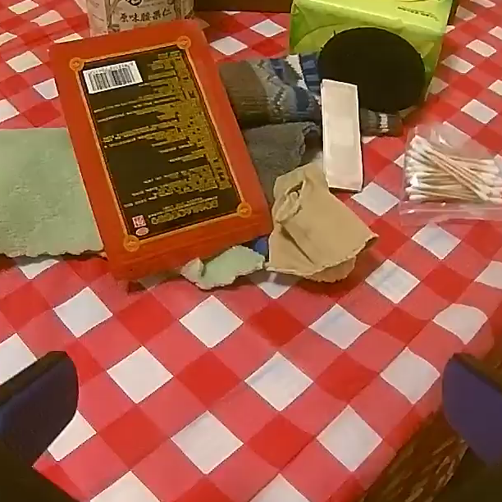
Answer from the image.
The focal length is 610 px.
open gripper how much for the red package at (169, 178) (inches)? 4.2
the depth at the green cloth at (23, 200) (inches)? 14.5
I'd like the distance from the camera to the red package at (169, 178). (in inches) 14.8
